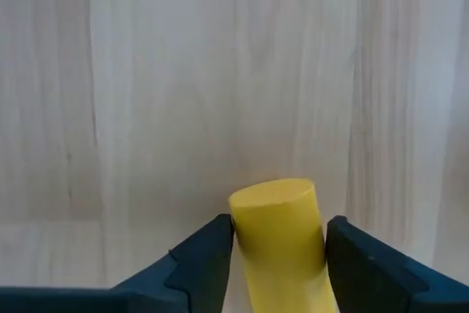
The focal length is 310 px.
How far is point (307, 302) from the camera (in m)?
0.100
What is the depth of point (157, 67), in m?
0.110
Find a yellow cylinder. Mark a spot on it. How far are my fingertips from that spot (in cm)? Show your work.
Where the fingertips would meet: at (277, 230), depth ≈ 11.0 cm
Yellow cylinder: at (275, 210), depth ≈ 9.3 cm
Ahead = object depth - fingertip depth = 9.3 - 11.0 = -1.7 cm
Right of the fingertips ≈ -0.2 cm
Down from the fingertips ≈ -0.9 cm
Distance = sqrt(ahead^2 + right^2 + down^2) = sqrt((-1.7)^2 + (-0.2)^2 + (-0.9)^2) = 1.9 cm
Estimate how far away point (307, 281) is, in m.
0.099
